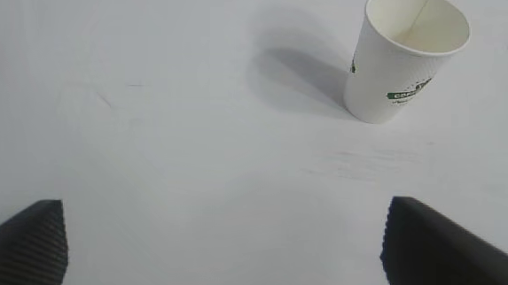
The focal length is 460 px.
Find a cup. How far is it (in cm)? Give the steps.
Location: (412, 32)
Edges: (363, 20), (426, 82)
Size in the image = √((426 - 363)² + (82 - 20)²) = 88 px
Real size ≈ 8.1 cm
Depth = focal length × real size / size in the image = 460 × 8.1 / 88 = 42.3 cm
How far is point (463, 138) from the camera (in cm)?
47.8
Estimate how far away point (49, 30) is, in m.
0.515
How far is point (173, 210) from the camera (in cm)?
39.6
